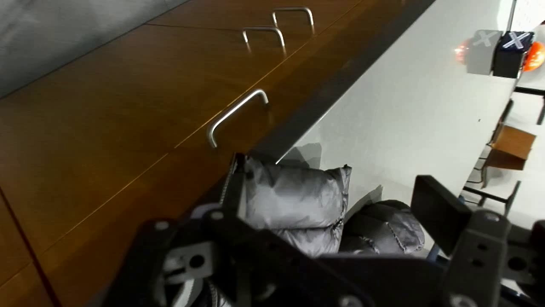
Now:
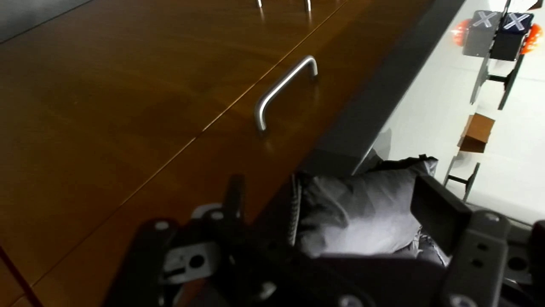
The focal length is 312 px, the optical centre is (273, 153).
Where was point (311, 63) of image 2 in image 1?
[260, 92]
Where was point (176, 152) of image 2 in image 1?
[151, 164]
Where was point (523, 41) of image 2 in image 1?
[524, 59]
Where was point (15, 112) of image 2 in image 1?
[47, 132]
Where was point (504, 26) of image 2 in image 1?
[503, 45]
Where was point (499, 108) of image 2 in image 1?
[537, 123]
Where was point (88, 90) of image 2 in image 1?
[101, 114]
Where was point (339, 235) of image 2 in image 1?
hidden
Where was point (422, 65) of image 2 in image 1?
[341, 96]
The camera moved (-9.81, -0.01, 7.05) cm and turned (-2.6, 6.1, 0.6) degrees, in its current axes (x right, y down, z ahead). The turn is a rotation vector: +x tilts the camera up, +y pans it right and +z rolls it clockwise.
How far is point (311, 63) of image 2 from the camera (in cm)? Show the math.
Same point in image 1: (260, 92)
Lens distortion: small
With the camera's turn undone = (260, 92) rotated by (2.6, -6.1, -0.6) degrees = (225, 77)
Shift in x = 225 - 311 = -86 px
Pixels from centre = 225 - 273 = -48 px
Depth = (focal length * move right - pixels from centre * move ahead) / shift = (312 * (-9.81) - (-48) * 7.05) / (-86) = (-3060.72 - (-338.4)) / (-86) = -2722.32 / (-86) = 31.7 cm
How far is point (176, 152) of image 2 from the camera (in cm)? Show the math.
Same point in image 1: (151, 164)
Lens distortion: small
With the camera's turn undone = (151, 164) rotated by (2.6, -6.1, -0.6) degrees = (111, 152)
Shift in x = 111 - 176 = -65 px
Pixels from centre = 111 - 273 = -162 px
Depth = (focal length * move right - pixels from centre * move ahead) / shift = (312 * (-9.81) - (-162) * 7.05) / (-65) = (-3060.72 - (-1142.1)) / (-65) = -1918.62 / (-65) = 29.5 cm
